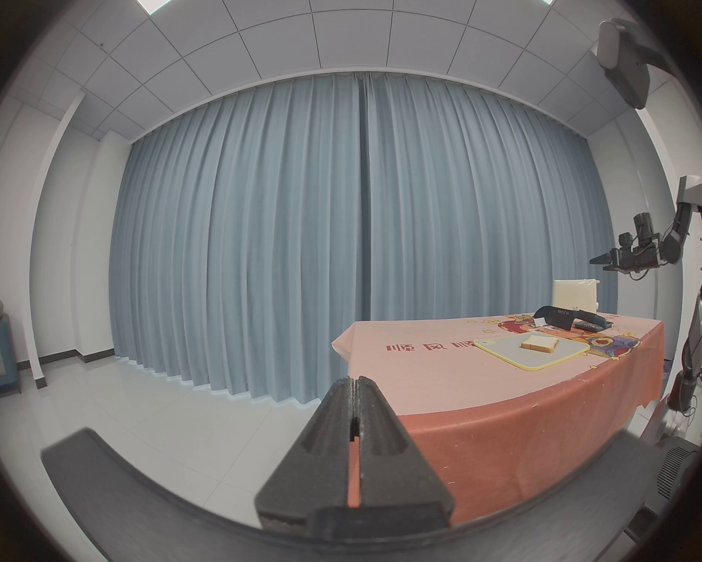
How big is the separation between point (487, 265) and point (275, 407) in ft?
5.941

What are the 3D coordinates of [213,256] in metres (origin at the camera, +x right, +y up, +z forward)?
(-1.030, 0.181, 1.271)

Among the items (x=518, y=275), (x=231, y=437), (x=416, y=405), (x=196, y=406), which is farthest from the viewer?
(x=518, y=275)

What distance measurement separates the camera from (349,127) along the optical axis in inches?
49.38

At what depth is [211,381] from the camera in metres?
1.251

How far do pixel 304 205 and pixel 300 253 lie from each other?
33.6 centimetres

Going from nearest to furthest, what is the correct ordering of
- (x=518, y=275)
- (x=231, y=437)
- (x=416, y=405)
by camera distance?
(x=416, y=405) → (x=231, y=437) → (x=518, y=275)

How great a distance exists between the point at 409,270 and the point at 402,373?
0.993 meters

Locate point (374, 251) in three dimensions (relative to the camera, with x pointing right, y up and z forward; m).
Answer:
(0.146, 0.185, 1.205)

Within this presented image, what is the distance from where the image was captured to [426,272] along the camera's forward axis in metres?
1.253

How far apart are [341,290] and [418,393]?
3.322 feet

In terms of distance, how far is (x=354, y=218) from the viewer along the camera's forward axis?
4.003 ft

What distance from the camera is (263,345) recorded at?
1.288 metres

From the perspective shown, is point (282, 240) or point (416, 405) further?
point (282, 240)

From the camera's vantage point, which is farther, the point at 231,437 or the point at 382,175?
the point at 382,175

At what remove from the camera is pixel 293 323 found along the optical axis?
1.262 metres

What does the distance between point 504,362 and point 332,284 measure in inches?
40.76

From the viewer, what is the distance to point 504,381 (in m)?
0.234

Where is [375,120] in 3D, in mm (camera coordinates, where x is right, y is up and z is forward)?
(192, 1235, 1229)

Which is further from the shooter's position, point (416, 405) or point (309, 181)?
point (309, 181)

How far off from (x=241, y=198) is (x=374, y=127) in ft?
3.725

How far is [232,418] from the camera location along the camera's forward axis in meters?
1.002

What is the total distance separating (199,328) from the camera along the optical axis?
1.273 m
